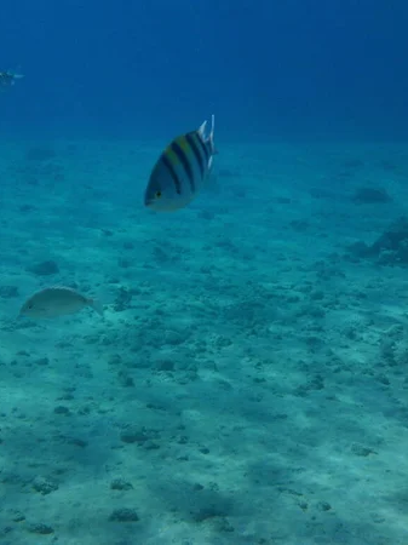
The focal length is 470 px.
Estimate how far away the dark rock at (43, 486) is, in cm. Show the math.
Edges: (32, 485), (58, 485)
Physical span ~ 33.1 cm
Span in pixels = 58 - 32 = 26 px
Distance = focal length * physical span / span in pixels = 470 * 33.1 / 26 = 598.3 cm
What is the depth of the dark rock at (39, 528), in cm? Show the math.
Edges: (27, 529), (53, 529)
Physical span ~ 29.2 cm
Span in pixels = 53 - 27 = 26 px
Distance = focal length * physical span / span in pixels = 470 * 29.2 / 26 = 527.8 cm
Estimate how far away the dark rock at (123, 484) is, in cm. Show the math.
Edges: (110, 486), (133, 486)
Physical span ~ 29.8 cm
Span in pixels = 133 - 110 = 23 px
Distance = focal length * physical span / span in pixels = 470 * 29.8 / 23 = 609.0 cm
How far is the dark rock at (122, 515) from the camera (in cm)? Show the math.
Edges: (109, 515), (138, 515)
Physical span ~ 33.6 cm
Span in pixels = 138 - 109 = 29 px
Distance = focal length * physical span / span in pixels = 470 * 33.6 / 29 = 544.6 cm
